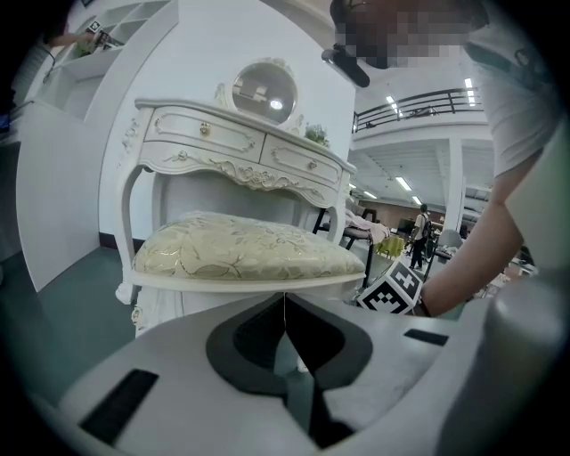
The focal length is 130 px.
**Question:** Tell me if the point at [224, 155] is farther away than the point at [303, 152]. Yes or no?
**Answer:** no

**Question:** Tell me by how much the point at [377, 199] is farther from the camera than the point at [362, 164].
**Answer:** 2.133 meters

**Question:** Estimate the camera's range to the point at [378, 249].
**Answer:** 2.895 meters

